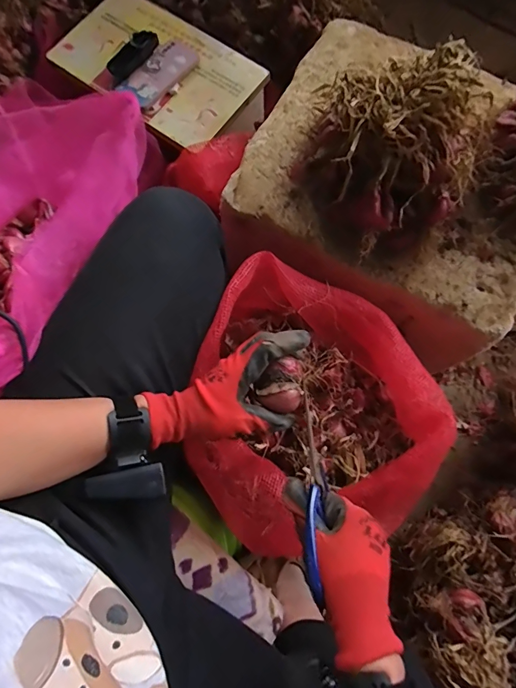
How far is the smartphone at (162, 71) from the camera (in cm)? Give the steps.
Opposite edges: (138, 103), (193, 50)
Physical span parallel to the image plane ~ 14.5 cm
Span in pixels = sqrt((193 - 138)**2 + (103 - 50)**2) = 76 px
Focal length ~ 410 px
Distance from the camera = focal length * physical span / span in pixels = 410 * 14.5 / 76 = 78.2 cm
